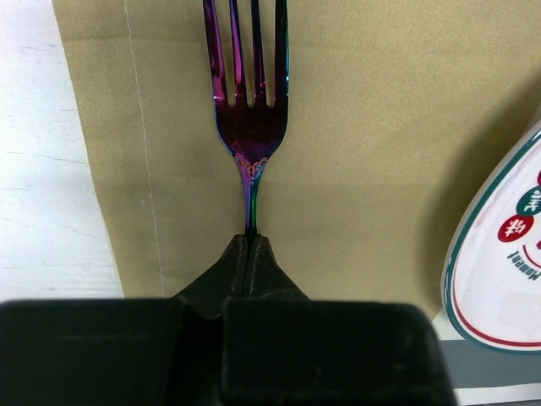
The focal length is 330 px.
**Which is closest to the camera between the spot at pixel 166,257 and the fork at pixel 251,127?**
fork at pixel 251,127

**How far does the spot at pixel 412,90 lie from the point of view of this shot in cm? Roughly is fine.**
12

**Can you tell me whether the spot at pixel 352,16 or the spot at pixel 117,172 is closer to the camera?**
spot at pixel 352,16

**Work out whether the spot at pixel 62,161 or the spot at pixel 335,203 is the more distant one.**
spot at pixel 335,203

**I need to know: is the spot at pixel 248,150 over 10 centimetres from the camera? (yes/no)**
Yes.

